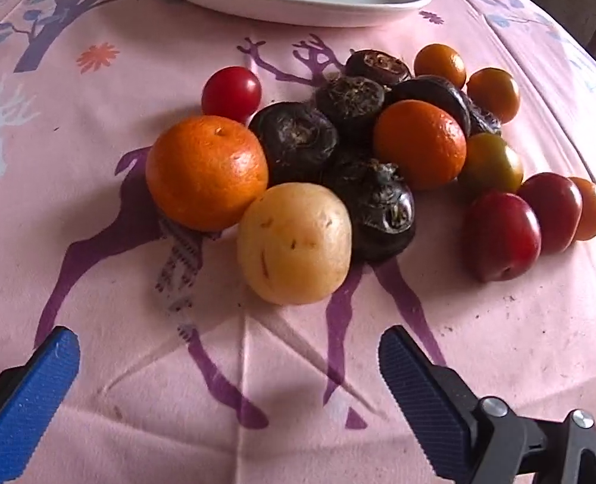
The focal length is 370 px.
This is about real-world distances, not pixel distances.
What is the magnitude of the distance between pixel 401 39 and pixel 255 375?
10.31 inches

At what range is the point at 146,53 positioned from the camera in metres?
0.20

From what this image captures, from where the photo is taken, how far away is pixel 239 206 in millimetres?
128

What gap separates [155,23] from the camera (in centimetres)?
22.2

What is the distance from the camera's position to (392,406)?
0.400ft

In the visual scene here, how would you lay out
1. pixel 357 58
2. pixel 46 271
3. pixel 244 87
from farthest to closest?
pixel 357 58 > pixel 244 87 > pixel 46 271

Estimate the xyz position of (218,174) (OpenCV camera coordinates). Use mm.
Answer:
(-27, -23, 121)

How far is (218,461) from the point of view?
4.14 inches

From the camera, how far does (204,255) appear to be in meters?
0.14

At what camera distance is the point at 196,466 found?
0.337ft

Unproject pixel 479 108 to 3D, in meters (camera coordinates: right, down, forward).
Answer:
(0.113, -0.077, 0.192)

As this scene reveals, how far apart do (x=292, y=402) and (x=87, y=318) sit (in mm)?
84

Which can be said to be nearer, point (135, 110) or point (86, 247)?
point (86, 247)

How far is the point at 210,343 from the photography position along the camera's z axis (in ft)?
0.41

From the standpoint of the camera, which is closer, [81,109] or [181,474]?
[181,474]

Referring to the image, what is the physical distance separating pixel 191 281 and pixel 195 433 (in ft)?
0.19

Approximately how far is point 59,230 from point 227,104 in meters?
0.10

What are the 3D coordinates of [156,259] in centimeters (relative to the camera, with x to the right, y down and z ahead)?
(-5.6, 0.7, 13.9)

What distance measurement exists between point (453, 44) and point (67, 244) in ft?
1.05

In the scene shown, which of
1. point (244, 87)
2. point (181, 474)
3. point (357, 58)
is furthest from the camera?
point (357, 58)

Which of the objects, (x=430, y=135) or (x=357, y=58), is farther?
(x=357, y=58)

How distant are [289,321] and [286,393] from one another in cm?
2.7

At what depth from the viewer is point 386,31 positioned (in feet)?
0.83
